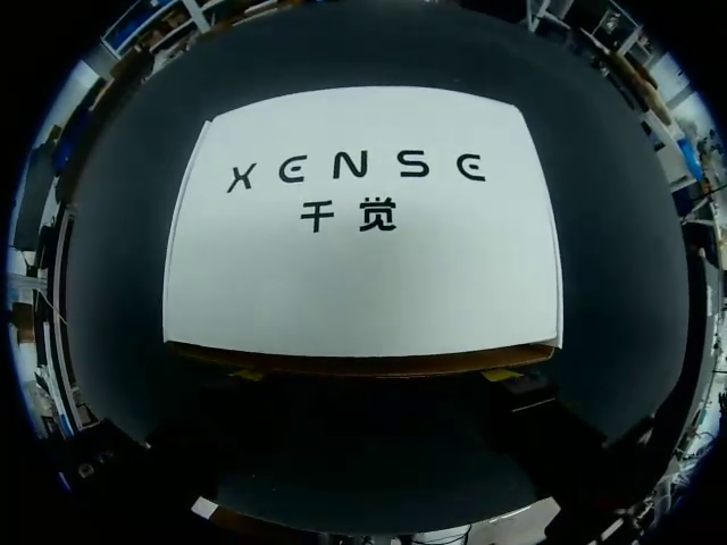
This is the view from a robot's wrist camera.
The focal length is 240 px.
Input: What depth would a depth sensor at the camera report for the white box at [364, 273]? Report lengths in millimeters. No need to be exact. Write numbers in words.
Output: ninety-three millimetres
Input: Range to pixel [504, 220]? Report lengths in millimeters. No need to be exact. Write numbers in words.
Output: ninety-five millimetres
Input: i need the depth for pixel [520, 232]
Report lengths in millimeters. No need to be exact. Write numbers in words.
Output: ninety-five millimetres
